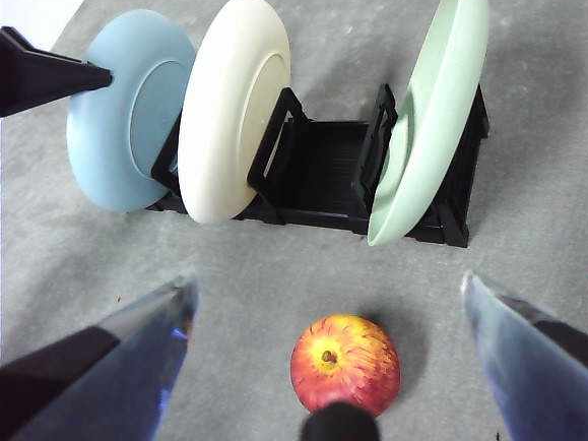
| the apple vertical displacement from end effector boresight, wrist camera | 14 cm down |
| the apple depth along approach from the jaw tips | 12 cm |
